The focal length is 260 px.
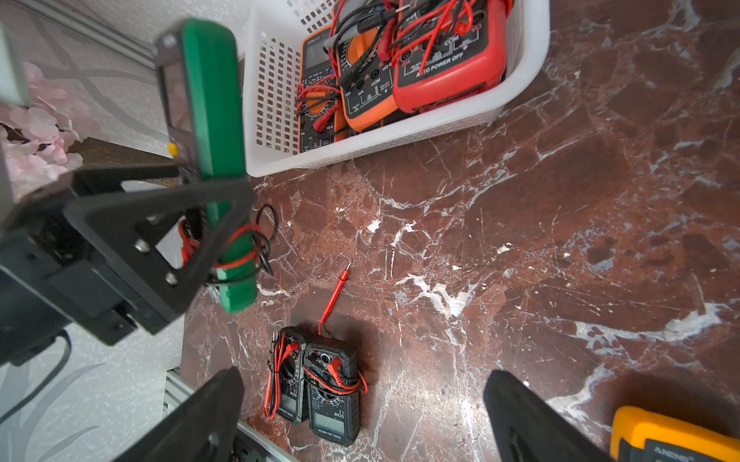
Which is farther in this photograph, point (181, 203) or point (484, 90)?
point (484, 90)

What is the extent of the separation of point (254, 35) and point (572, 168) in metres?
0.430

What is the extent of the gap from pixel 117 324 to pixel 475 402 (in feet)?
0.998

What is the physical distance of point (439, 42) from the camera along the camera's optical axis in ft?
0.641

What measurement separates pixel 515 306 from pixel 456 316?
0.192 feet

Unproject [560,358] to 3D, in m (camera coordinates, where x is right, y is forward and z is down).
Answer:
(0.180, 0.234, 0.106)

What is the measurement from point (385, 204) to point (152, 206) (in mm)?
261

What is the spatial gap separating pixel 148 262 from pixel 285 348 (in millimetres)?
287

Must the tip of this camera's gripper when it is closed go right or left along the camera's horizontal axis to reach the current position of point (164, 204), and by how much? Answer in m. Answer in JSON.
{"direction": "left", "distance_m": 0.100}

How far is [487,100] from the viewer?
0.186m

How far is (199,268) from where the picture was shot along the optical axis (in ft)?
0.475

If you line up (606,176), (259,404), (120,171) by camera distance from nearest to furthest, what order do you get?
(120,171) → (606,176) → (259,404)

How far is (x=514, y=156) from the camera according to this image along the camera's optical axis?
10.52 inches

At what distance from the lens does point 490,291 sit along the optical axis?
0.270m

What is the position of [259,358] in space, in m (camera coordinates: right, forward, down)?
(-0.183, 0.471, 0.212)

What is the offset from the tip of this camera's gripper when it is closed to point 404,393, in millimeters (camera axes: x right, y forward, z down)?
(52, 218, 130)

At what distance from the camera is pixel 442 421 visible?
0.286 meters

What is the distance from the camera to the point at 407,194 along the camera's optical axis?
0.332 m

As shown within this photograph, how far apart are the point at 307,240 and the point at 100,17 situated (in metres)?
0.634

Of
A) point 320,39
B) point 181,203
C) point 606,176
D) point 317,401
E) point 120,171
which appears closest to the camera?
point 181,203

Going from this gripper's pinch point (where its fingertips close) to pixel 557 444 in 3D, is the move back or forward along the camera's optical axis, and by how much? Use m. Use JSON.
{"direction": "back", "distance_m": 0.032}

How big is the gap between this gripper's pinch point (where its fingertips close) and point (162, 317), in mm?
111

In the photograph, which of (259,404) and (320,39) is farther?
(259,404)

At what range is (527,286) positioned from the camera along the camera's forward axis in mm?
252

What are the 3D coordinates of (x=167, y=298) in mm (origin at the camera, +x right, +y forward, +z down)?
(-97, 131, 31)

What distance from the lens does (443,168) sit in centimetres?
30.9

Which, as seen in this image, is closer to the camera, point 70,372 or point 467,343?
point 467,343
